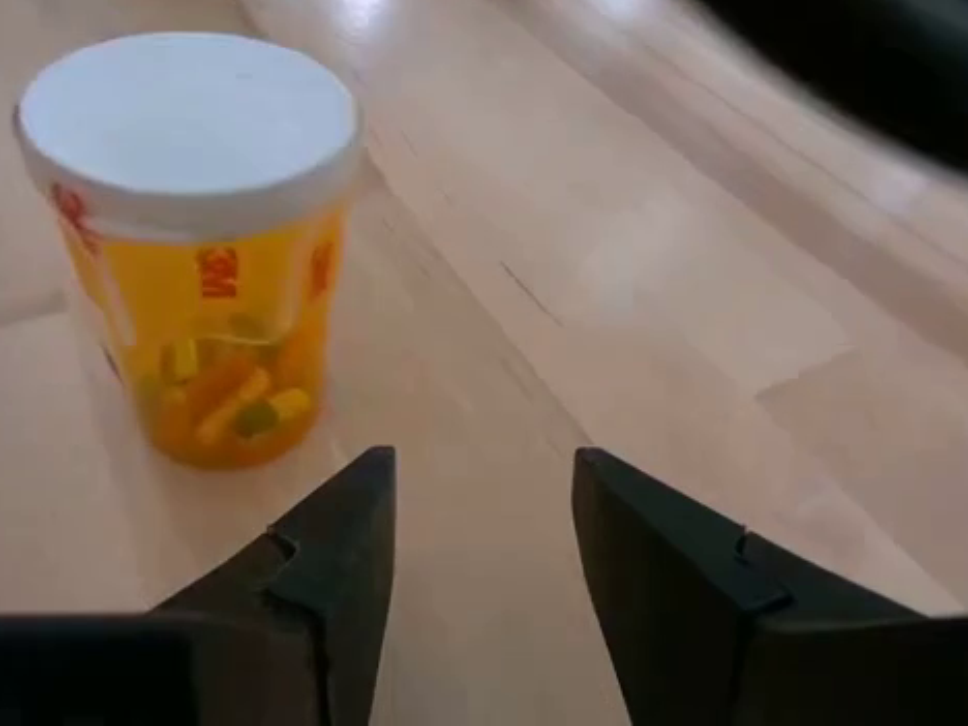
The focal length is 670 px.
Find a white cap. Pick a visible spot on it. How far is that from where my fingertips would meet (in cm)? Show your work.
Where the fingertips would meet: at (493, 472), depth ≈ 10.9 cm
White cap: at (193, 127), depth ≈ 8.3 cm
Forward = object depth − fingertip depth = 8.3 − 10.9 = -2.6 cm
Right of the fingertips ≈ -4.0 cm
Down from the fingertips ≈ -4.8 cm
Straight-line distance = √(forward² + right² + down²) = √((-2.6)² + (-4.0)² + (-4.8)²) = 6.8 cm
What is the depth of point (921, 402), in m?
0.159
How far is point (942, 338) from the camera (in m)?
0.177
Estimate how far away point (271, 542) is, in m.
0.070
